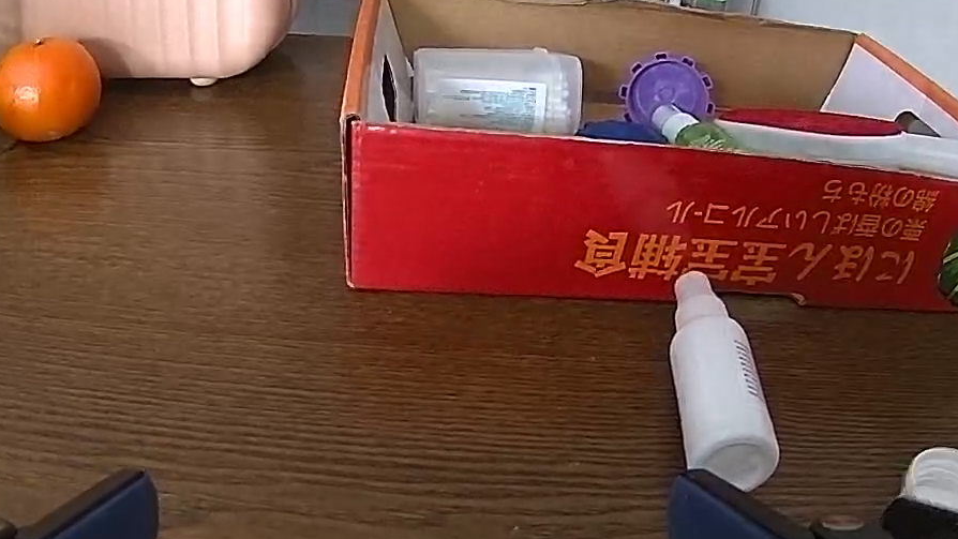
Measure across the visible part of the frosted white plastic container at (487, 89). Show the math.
Real size: about 8.5 cm
Edges: (413, 90), (582, 92)
Size in the image = sqrt((582 - 413)^2 + (92 - 90)^2) = 169 px
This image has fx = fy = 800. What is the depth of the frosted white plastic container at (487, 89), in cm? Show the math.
Distance from the camera = focal length * real size / size in the image = 800 * 8.5 / 169 = 40.2 cm
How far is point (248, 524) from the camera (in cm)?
21.2
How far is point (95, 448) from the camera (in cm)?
23.0
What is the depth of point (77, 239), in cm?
32.7
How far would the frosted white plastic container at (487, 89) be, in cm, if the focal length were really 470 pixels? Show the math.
Distance from the camera = focal length * real size / size in the image = 470 * 8.5 / 169 = 23.6 cm
